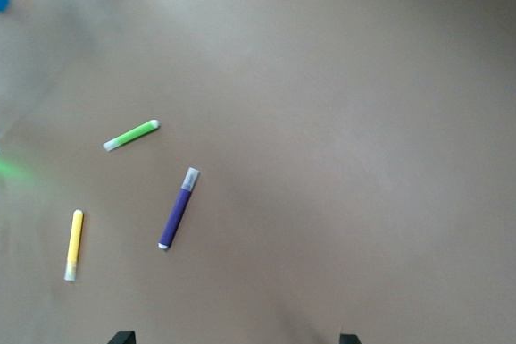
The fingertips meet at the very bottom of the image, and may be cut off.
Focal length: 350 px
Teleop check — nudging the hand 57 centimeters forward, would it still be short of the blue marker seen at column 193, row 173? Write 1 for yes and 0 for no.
0
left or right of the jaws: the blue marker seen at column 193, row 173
Left
